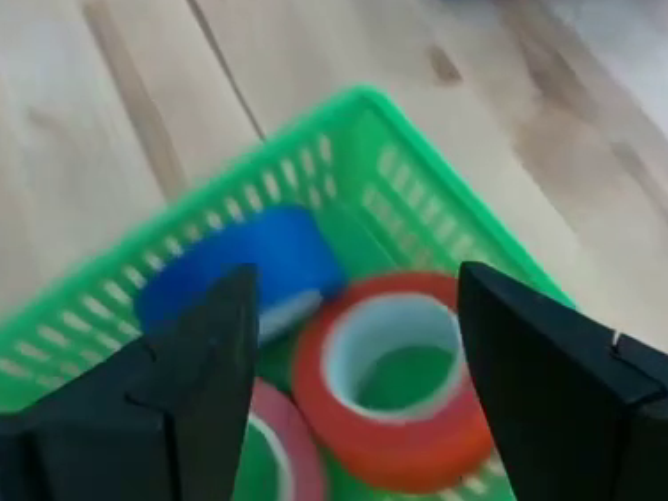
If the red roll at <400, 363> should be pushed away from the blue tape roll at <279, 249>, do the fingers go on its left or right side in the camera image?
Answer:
Left
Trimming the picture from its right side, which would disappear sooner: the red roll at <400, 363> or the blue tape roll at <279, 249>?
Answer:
The red roll
